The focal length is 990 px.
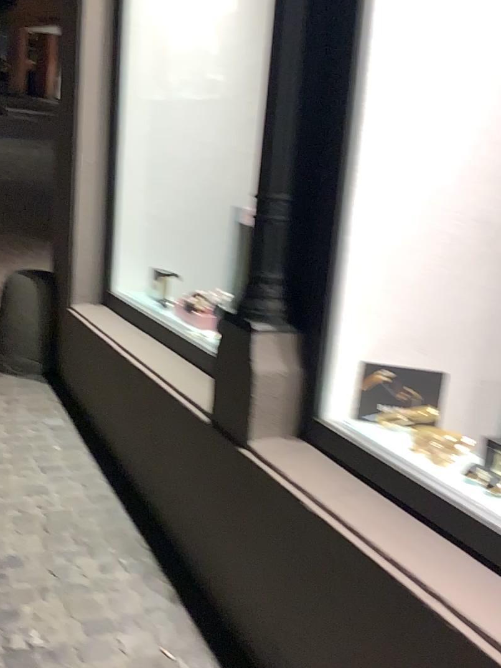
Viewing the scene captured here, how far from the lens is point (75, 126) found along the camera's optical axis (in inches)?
165

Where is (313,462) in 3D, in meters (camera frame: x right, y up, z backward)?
(0.15, -0.31, -2.42)

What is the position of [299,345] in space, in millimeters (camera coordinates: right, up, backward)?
(122, -30, -2518)

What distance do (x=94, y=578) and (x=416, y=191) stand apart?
1380 millimetres

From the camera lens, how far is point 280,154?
2.48m

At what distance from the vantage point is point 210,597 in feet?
8.80

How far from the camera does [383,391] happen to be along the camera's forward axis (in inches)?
98.7

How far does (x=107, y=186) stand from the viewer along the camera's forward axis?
14.0 ft

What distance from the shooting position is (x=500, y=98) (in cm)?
250

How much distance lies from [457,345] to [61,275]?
2.29 meters

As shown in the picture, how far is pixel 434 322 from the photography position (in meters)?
2.59

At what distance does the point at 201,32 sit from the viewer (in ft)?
13.9

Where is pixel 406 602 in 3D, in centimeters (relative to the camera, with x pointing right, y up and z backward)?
(29, -49, -180)

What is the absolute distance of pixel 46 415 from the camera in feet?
13.4
